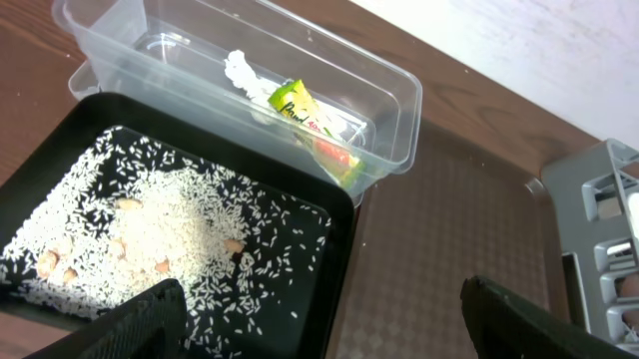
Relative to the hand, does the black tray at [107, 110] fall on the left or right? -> left
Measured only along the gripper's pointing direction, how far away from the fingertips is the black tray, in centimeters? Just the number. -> 23.2
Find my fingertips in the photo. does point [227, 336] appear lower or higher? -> lower
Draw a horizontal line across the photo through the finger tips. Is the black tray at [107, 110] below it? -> no
